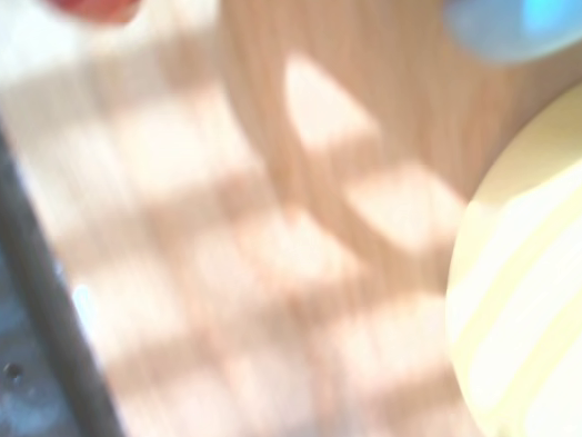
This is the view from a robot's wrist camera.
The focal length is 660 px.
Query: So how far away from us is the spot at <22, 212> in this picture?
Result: around 13.9 cm
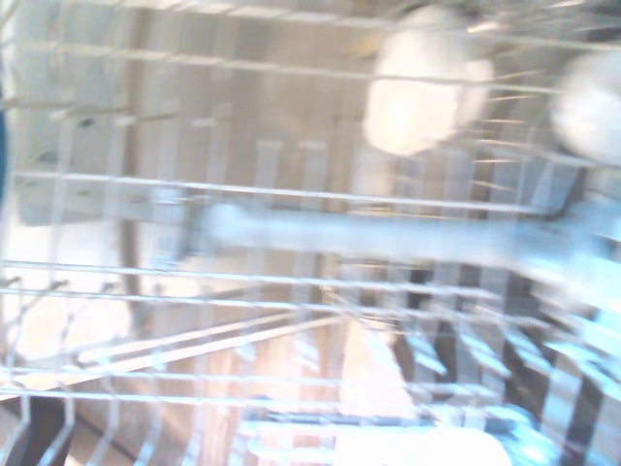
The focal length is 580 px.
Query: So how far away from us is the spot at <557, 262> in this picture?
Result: around 36.5 cm
